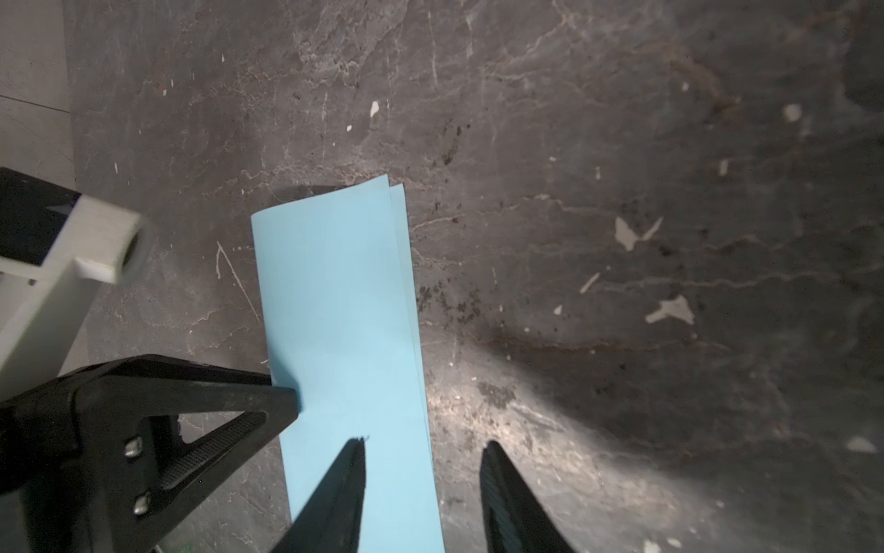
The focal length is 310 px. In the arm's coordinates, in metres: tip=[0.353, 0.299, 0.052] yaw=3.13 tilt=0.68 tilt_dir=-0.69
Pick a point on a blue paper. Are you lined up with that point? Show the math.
Blue paper: pixel (333, 250)
Going straight down, the gripper lands at: (469, 403)
Offset right in the picture ≈ -0.073 m
Offset up in the picture ≈ 0.058 m
Picture right, in the arm's axes = (cos(yaw), sin(yaw)) = (cos(3.13), sin(3.13)) = (-1.000, 0.012)
Picture up, in the arm's axes = (-sin(yaw), cos(yaw)) = (-0.012, -1.000)
Move = offset right × picture right + offset up × picture up = -0.073 × (-1.000, 0.012) + 0.058 × (-0.012, -1.000) = (0.072, -0.059) m
Goal = tip + move = (0.353, 0.299) + (0.072, -0.059) = (0.425, 0.240) m
Length of the move = √(0.072² + (-0.059)²) = 0.093 m
Lined up (within 0.02 m)? 0.093 ≥ 0.02, so no
